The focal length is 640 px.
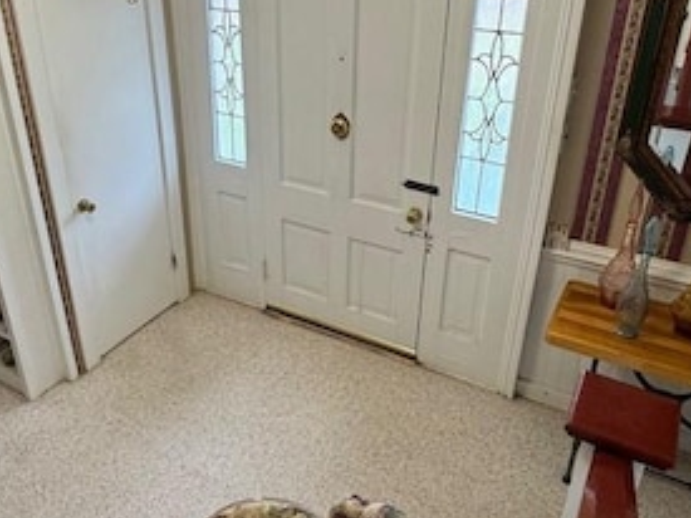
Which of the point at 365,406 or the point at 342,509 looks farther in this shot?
the point at 365,406

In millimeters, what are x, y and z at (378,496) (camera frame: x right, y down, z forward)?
(104, 898, 2562)

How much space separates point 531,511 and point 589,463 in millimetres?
1415

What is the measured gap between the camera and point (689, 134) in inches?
90.5

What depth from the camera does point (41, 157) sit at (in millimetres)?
2528

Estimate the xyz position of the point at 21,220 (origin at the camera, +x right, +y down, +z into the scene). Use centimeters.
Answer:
(-139, -17, 262)

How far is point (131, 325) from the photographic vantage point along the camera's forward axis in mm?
3332

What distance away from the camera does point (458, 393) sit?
10.1ft

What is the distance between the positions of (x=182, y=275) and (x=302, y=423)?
1216 mm

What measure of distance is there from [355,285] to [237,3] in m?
1.46

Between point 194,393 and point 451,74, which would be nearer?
point 451,74

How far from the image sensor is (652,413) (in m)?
1.25

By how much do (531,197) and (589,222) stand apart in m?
0.24

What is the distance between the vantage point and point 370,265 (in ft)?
10.3

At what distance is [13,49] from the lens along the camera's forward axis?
2.31 meters

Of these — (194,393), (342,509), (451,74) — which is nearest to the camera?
(342,509)

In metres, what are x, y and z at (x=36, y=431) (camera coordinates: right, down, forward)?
(-1.36, 0.74, 2.75)

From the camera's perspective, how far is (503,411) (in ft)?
9.79

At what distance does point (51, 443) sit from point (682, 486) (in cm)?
253

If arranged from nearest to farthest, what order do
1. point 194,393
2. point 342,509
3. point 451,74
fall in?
point 342,509
point 451,74
point 194,393

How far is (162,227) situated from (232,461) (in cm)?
130

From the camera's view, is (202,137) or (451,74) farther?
(202,137)

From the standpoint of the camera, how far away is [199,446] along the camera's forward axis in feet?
8.92
